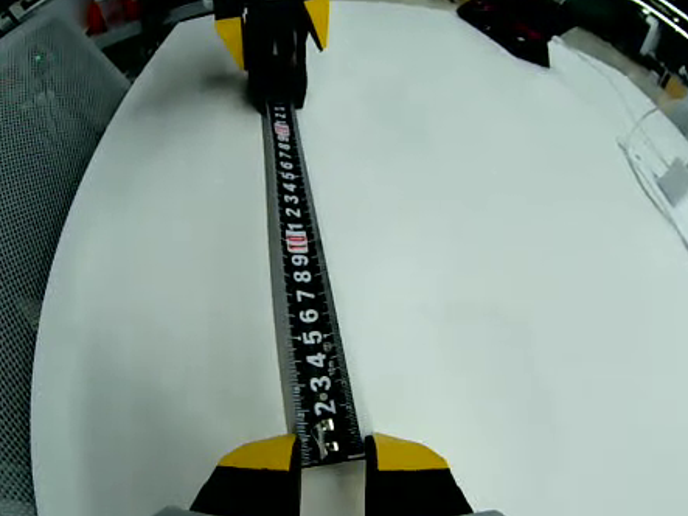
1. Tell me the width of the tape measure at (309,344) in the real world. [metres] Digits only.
0.026
